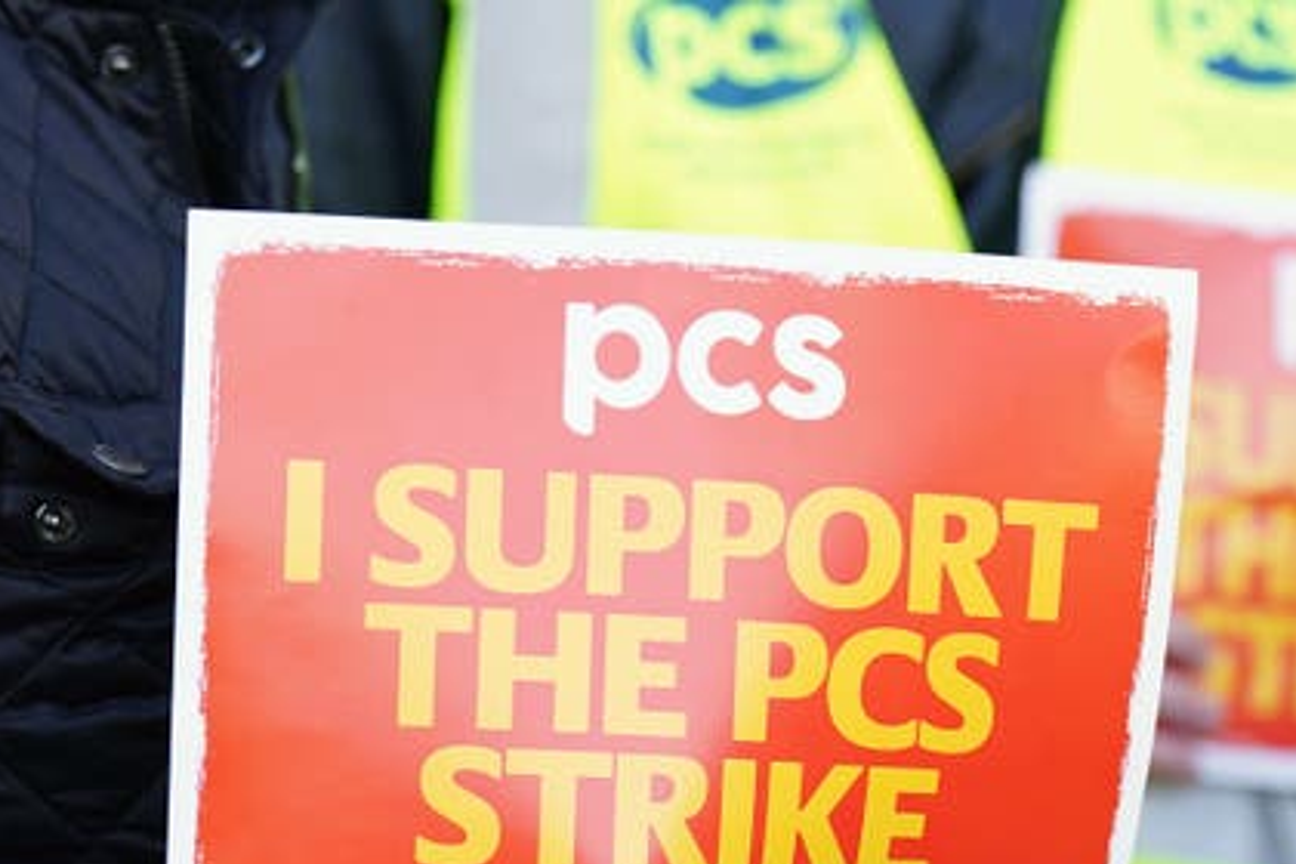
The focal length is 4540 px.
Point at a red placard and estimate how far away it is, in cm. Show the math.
Position in the image: (668, 584)
Edges: (186, 584), (1167, 603)
Size in the image = sqrt((1167 - 186)**2 + (603 - 584)**2) = 981 px
True size ~ 40.5 cm
Depth = focal length * true size / size in the image = 4540 * 40.5 / 981 = 187.4 cm
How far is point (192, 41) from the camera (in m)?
1.996
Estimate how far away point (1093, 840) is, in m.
1.934
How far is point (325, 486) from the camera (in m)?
1.854
